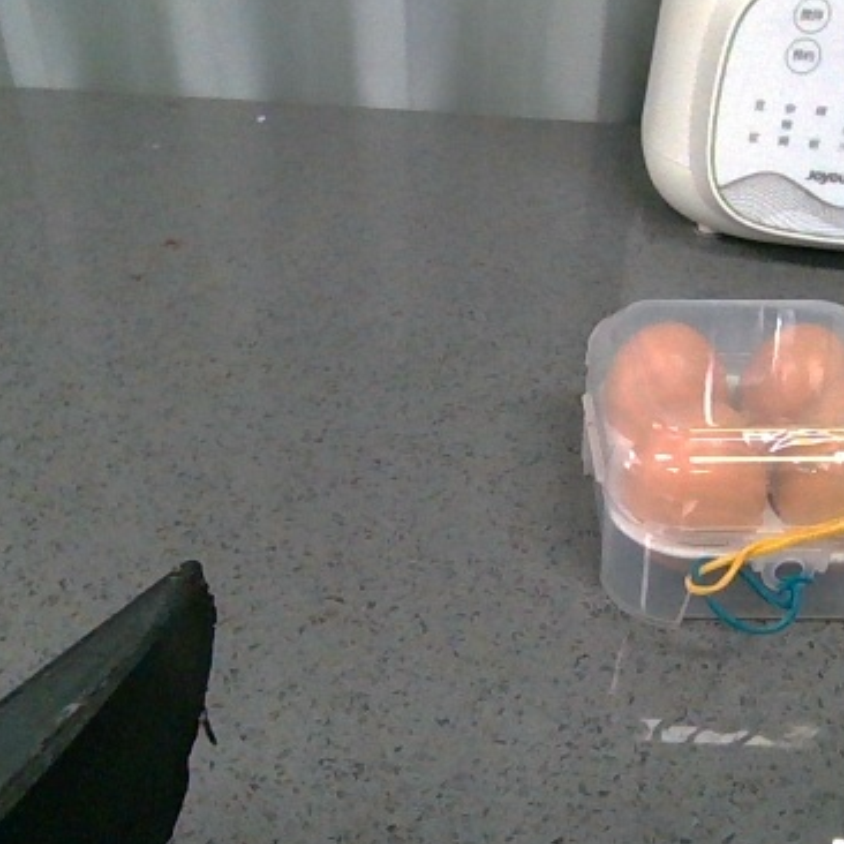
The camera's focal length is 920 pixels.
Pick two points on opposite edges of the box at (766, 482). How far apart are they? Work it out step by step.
True span ≈ 11.2 cm
Endpoints: (766, 303), (766, 630)
Span in pixels = 630 - 303 = 327 px
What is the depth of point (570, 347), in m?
0.43
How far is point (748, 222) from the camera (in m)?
0.50
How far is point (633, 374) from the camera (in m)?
0.30
